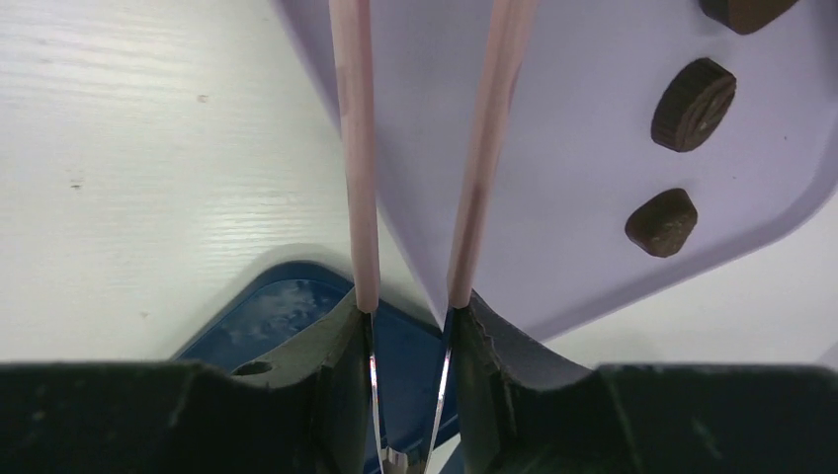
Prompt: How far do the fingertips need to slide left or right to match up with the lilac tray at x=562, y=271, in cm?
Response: Roughly 8 centimeters right for the lilac tray at x=562, y=271.

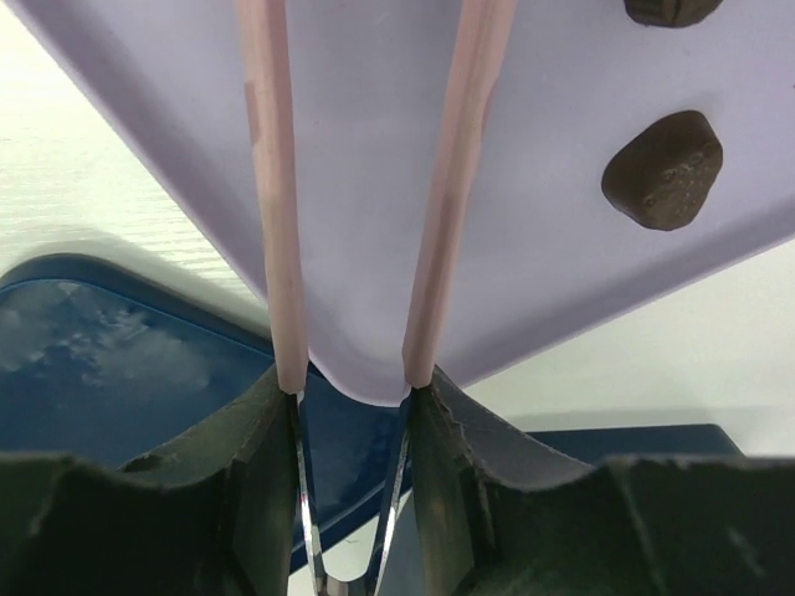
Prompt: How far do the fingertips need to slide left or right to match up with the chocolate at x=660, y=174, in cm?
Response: Roughly 9 centimeters right for the chocolate at x=660, y=174.

